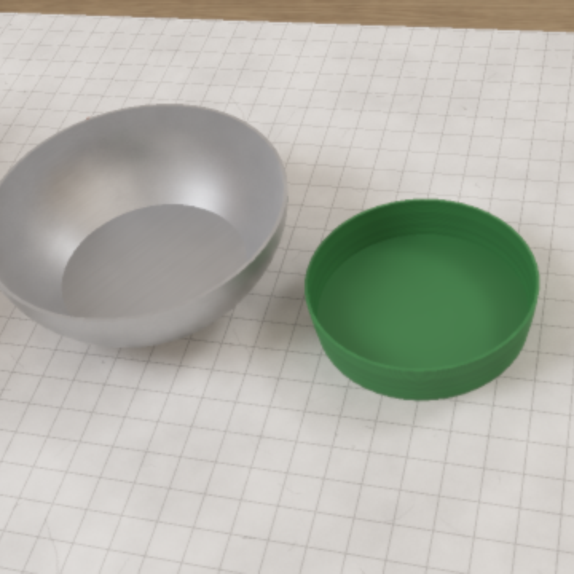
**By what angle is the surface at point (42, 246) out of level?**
51 degrees

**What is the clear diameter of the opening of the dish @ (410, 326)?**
11.3 centimeters

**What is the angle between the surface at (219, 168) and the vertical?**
33 degrees

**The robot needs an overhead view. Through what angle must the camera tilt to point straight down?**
43 degrees

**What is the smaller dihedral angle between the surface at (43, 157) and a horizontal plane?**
81 degrees

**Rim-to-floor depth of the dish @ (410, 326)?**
2.3 centimeters

